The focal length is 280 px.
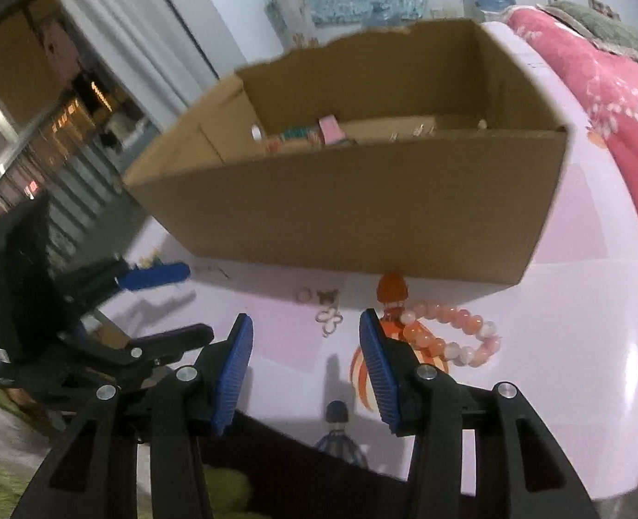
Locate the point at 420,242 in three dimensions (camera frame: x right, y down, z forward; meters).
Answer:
(0.053, -0.009, 0.142)

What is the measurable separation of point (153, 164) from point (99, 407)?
0.753 feet

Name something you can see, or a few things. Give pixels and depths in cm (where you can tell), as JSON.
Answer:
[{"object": "pink-orange bead bracelet", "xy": [454, 332]}, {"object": "pink watch strap", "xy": [330, 127], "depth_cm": 30.0}, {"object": "coloured bead bracelet", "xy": [298, 134]}, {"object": "pink quilt", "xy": [606, 82]}]

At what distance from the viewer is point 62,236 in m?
1.609

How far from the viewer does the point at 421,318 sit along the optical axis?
0.161 meters

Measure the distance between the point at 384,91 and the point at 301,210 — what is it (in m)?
0.214

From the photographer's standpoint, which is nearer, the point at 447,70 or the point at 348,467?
the point at 348,467

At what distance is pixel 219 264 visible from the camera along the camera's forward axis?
256 mm

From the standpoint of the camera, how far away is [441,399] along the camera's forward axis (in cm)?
6.6

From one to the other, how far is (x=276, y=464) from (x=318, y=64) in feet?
1.193

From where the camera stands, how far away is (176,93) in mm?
1143

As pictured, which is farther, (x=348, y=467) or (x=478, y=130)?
(x=478, y=130)

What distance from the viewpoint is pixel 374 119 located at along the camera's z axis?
11.84 inches

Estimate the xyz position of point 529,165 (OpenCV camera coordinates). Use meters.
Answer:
(0.078, -0.033, 0.079)

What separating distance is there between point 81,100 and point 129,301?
93.66 inches

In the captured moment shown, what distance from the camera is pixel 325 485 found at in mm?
126

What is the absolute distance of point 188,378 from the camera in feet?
0.239

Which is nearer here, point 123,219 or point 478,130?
point 478,130
